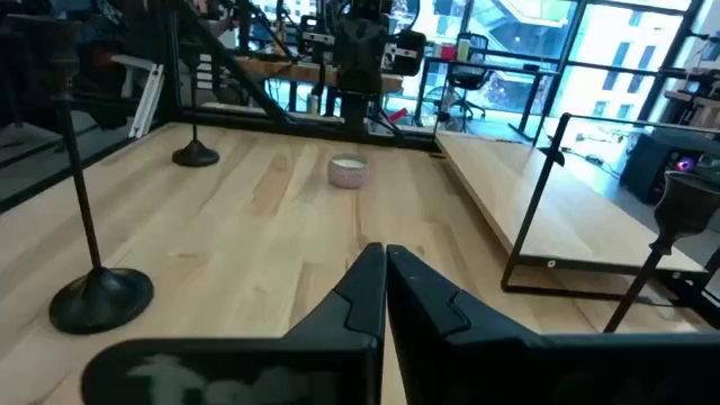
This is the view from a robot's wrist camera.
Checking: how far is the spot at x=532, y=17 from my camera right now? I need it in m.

~3.500 meters

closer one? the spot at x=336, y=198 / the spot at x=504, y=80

The spot at x=336, y=198

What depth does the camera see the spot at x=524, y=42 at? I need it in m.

~3.617 meters

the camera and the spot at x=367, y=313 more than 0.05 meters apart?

Yes

